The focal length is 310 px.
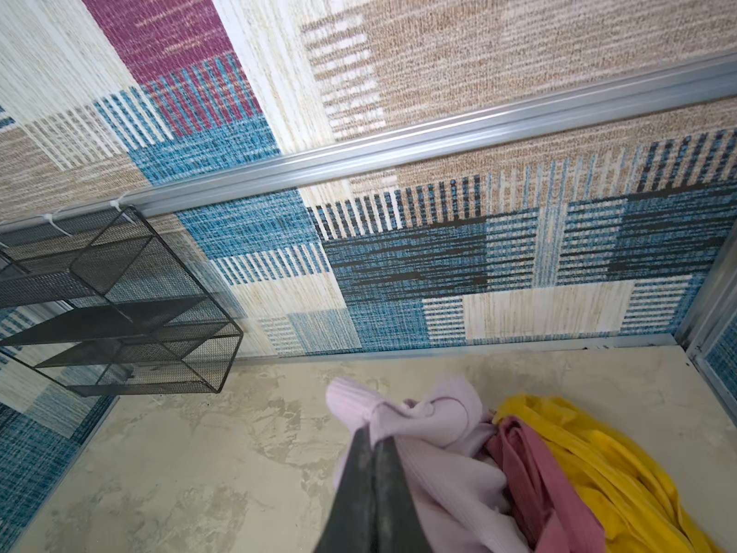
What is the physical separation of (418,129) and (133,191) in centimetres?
41.1

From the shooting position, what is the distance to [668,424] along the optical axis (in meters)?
0.421

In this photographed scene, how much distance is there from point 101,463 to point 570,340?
917 millimetres

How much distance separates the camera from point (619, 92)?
0.968 ft

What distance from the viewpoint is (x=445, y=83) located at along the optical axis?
0.331 m

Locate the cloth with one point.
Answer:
(441, 460)

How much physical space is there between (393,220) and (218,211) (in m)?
0.271

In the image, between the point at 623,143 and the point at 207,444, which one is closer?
the point at 623,143

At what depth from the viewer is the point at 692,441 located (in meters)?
0.402

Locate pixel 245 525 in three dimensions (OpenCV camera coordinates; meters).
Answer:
(-0.185, 0.350, 0.473)

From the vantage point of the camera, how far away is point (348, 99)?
35.2cm

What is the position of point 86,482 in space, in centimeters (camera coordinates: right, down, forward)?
(-53.3, 36.5, 59.6)

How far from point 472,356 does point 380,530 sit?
0.546 metres

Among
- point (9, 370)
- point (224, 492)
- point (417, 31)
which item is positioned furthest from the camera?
point (9, 370)

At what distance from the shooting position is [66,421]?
0.700m

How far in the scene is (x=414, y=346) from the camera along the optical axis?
2.086 feet

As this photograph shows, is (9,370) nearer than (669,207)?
No

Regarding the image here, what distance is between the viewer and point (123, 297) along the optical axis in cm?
64.3
